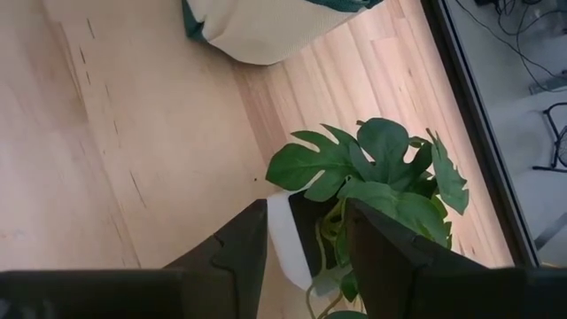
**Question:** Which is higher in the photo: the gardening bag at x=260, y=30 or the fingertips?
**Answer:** The gardening bag at x=260, y=30 is higher in the photo.

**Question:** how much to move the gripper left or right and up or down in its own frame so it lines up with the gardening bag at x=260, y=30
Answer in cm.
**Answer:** Shift 2 cm to the left and 7 cm up.

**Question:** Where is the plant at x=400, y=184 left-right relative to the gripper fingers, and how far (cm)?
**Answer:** Best guess: 5 cm to the right.

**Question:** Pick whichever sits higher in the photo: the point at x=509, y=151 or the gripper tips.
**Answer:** In the photo, the point at x=509, y=151 appears higher than the gripper tips.

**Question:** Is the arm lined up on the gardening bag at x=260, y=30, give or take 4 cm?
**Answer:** no

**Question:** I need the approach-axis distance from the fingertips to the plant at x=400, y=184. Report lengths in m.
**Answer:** About 0.03 m, forward only.

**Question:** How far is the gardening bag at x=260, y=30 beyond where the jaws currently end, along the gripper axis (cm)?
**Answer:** 12 cm.

